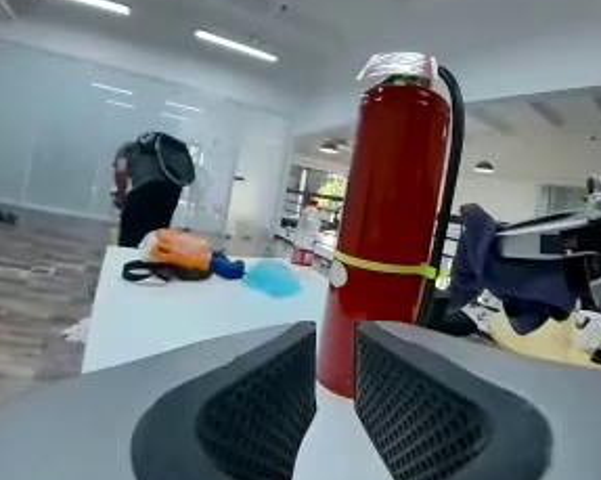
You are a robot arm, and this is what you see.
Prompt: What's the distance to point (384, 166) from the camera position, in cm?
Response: 35.2

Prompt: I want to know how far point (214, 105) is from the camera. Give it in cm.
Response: 512.4

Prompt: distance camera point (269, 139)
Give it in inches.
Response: 224.8

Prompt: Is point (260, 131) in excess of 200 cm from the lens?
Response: yes

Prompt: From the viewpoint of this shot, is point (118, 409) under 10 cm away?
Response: yes

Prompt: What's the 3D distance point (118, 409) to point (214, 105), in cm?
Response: 576.5

